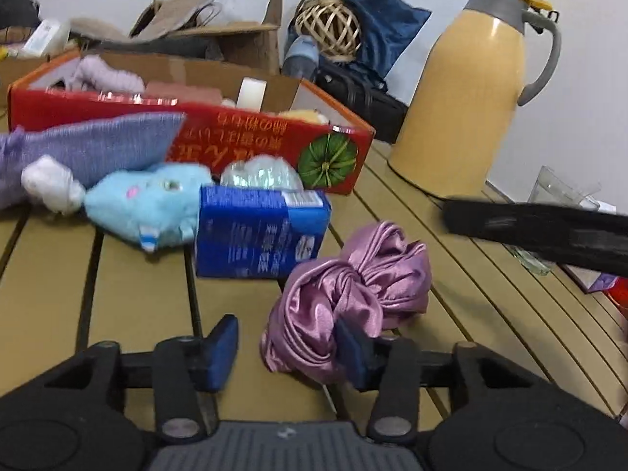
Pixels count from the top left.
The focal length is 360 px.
Depth-wise, the blue tissue pack at pixel (252, 233) or the yellow thermos jug at pixel (470, 91): which comes first? Tell me briefly.
Closer: the blue tissue pack
Width of the blue tissue pack at pixel (252, 233) greater than 0.1 metres? Yes or no?
no
Checking: how far is the blue tissue pack at pixel (252, 233) from the yellow thermos jug at pixel (470, 91)? A rough figure will do. Tell me briefly.
roughly 0.34 metres
